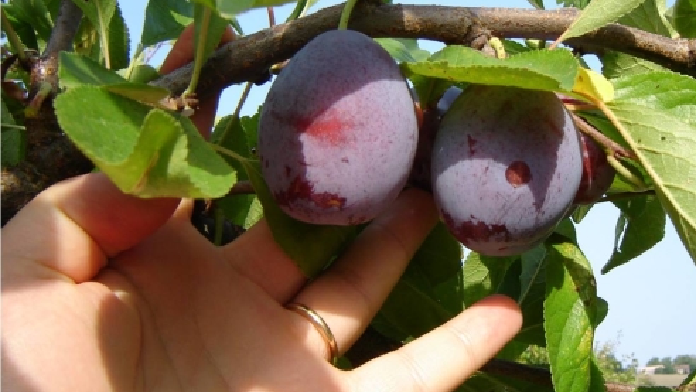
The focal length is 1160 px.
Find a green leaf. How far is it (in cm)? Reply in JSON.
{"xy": [573, 353], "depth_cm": 34.8}
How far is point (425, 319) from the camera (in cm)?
41.4
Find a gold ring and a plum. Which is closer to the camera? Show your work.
Gold ring: pixel (319, 327), depth ≈ 36.7 cm
Plum: pixel (338, 130), depth ≈ 30.2 cm
Depths: 30.2 < 36.7
Closer: plum
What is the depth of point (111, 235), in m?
0.321
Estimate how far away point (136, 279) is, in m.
0.348
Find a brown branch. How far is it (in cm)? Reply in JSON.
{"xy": [461, 34], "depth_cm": 33.5}
